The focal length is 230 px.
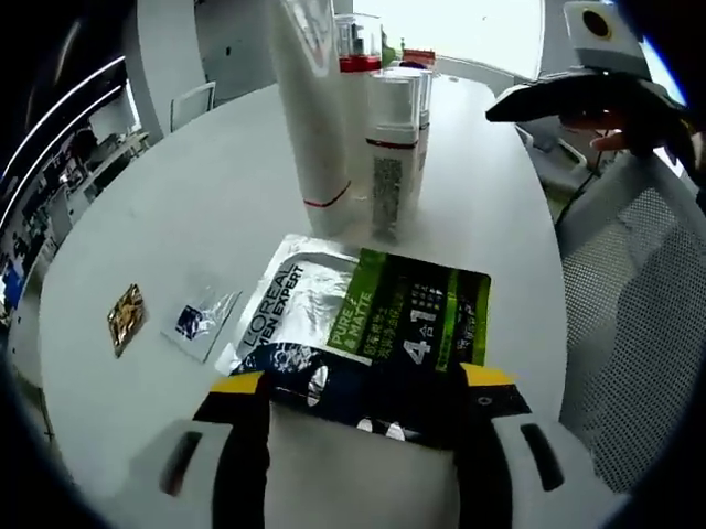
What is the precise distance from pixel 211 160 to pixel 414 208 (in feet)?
1.153

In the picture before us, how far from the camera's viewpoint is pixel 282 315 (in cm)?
14.2

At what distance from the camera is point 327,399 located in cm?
11.1

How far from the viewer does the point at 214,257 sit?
0.181 m

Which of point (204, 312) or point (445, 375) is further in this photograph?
point (204, 312)

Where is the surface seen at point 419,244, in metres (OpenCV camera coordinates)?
(0.049, -0.015, 0.180)

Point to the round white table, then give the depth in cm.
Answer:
[164, 187], 28.6 cm

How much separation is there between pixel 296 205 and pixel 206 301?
0.399 ft

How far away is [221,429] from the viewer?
5.3 centimetres

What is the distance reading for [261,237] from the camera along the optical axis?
191mm

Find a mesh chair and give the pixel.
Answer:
[629, 320]

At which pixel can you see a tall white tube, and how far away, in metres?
[309,121], 0.112 metres

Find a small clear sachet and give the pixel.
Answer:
[202, 320]

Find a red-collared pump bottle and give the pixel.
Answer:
(356, 60)

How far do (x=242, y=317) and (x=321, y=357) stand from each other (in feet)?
0.210

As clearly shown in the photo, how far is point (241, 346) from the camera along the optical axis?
0.130 meters

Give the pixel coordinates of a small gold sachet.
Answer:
[125, 319]

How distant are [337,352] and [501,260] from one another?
0.147 m

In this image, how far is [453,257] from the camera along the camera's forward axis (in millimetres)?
171

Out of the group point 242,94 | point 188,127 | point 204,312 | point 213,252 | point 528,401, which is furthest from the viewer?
point 242,94

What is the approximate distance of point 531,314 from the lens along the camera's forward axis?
5.35 inches

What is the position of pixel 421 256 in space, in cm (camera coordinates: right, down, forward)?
(4.8, -0.6, 17.2)

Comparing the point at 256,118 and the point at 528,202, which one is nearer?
the point at 528,202
